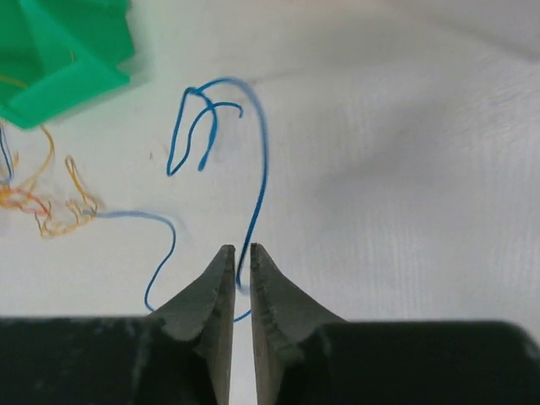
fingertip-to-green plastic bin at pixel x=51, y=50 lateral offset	left 15.4 cm
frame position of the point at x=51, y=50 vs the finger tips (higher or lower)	higher
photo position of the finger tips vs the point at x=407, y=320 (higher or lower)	higher
